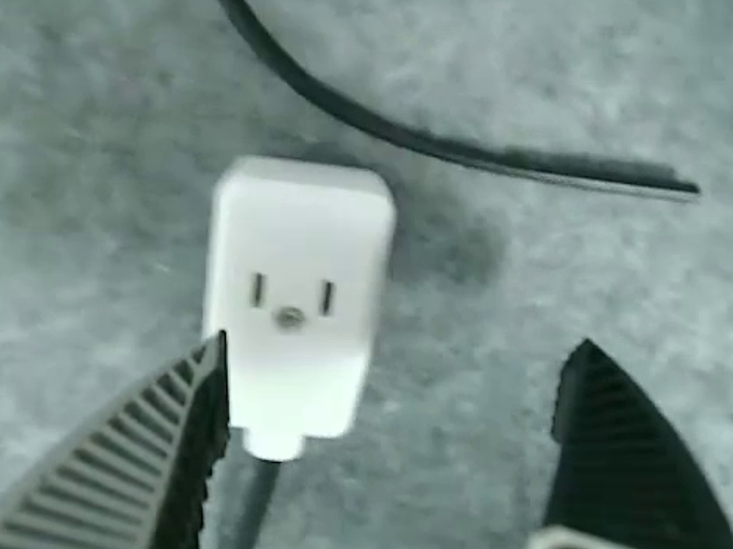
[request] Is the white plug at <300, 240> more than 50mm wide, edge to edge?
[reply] No.
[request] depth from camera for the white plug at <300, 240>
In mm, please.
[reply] 126mm.
